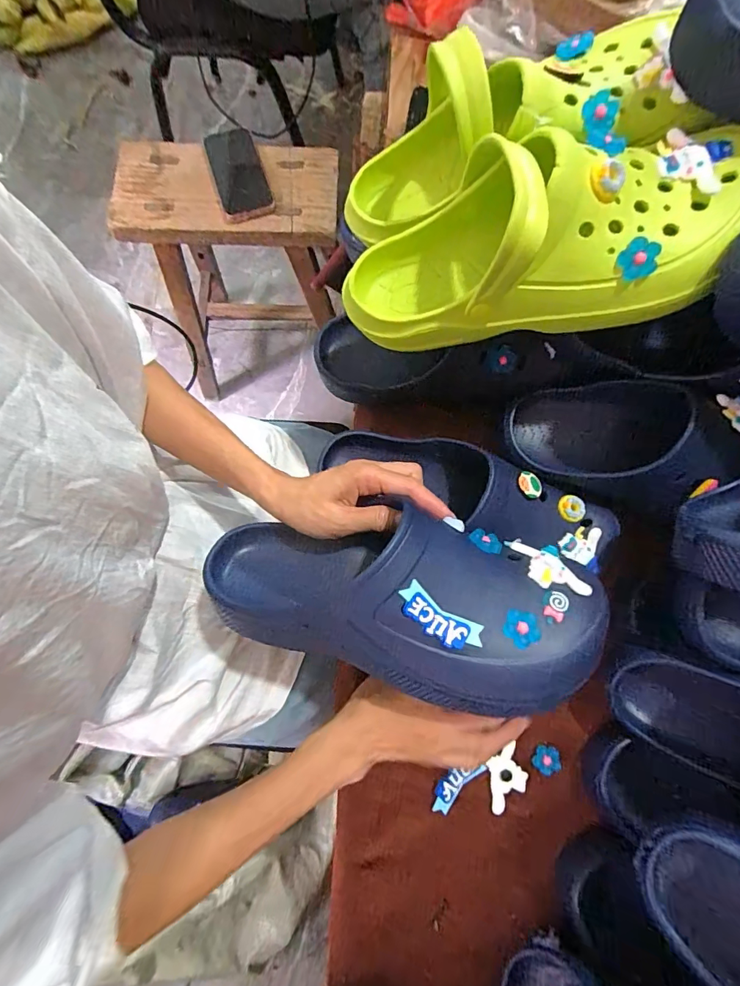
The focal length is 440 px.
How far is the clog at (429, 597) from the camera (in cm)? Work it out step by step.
Opposite edges: (210, 551), (603, 653)
True size ≈ 29.8 cm
Size in the image = √((603 - 210)² + (653 - 551)²) = 406 px
Depth = focal length · true size / size in the image = 440 · 29.8 / 406 = 32.3 cm
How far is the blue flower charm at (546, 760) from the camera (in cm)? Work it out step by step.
Opposite edges: (546, 744), (546, 777)
True size ≈ 3.0 cm
Size in the image = 777 - 744 = 33 px
Depth = focal length · true size / size in the image = 440 · 3.0 / 33 = 40.0 cm
